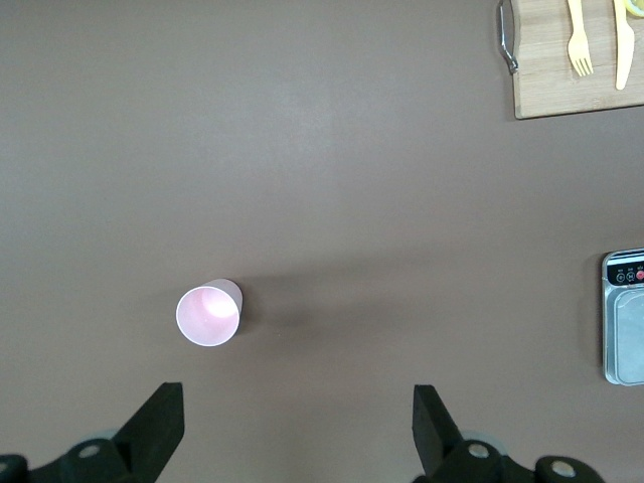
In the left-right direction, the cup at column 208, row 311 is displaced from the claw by 153 millimetres left.
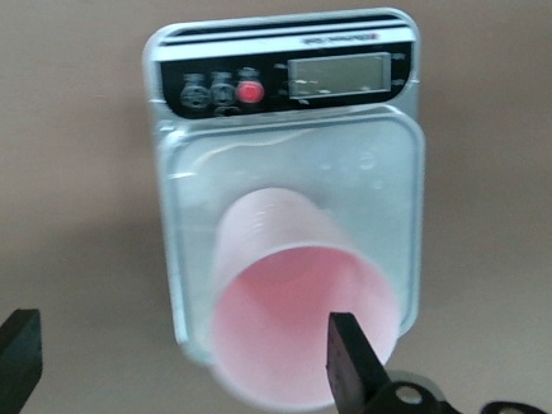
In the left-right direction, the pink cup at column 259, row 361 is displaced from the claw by 29 millimetres right.
